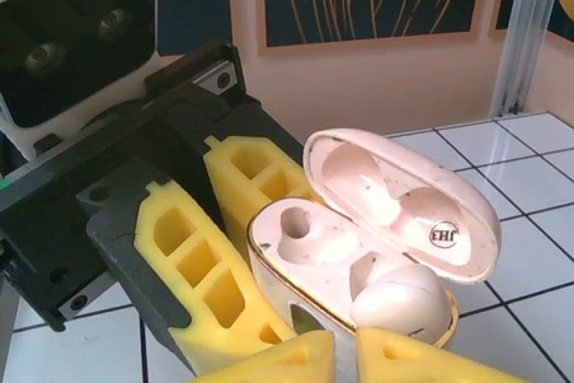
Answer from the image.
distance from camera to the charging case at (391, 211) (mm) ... 124
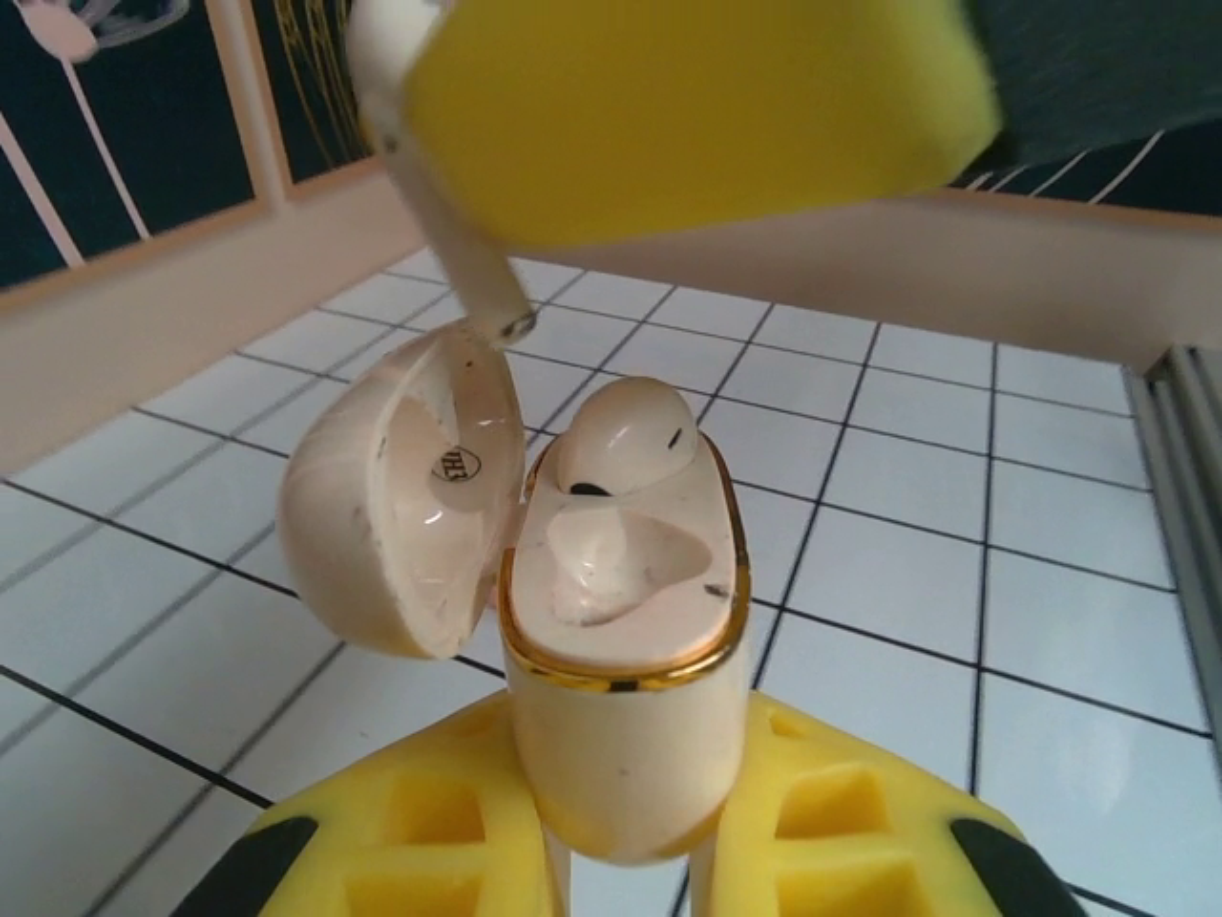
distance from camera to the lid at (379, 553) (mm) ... 67
